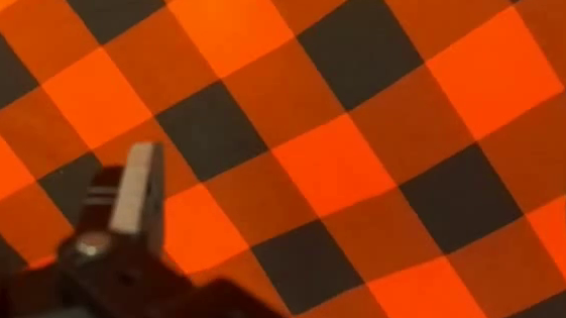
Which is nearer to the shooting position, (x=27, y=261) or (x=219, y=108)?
(x=219, y=108)

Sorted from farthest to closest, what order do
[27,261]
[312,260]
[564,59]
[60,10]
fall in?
[27,261] → [312,260] → [60,10] → [564,59]

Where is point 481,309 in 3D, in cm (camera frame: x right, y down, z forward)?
(9.2, 6.9, 36.2)

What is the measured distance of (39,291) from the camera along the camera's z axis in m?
0.112

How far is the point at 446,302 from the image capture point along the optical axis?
0.365m

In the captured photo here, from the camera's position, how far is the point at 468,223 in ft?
1.121

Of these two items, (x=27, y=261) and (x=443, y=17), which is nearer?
(x=443, y=17)

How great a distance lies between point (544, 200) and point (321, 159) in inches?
3.78

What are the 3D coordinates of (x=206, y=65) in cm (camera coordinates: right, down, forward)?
(-3.5, -4.3, 33.2)

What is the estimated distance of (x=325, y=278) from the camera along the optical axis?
0.373 meters

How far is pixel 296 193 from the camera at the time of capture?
1.160 ft

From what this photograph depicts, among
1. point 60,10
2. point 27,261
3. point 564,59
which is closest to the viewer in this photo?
point 564,59

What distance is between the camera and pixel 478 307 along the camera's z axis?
1.189 ft

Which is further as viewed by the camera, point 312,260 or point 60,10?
point 312,260

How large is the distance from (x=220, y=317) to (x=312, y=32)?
232 millimetres

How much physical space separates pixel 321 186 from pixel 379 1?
9.3cm

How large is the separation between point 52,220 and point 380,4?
0.212 m

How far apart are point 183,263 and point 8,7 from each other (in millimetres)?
156

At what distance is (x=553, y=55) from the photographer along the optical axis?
0.298 m

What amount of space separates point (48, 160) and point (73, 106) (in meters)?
0.037

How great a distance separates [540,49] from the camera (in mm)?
298

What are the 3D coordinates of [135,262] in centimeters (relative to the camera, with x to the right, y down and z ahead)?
(-2.2, 1.6, 11.3)

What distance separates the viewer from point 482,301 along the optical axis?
36.0cm
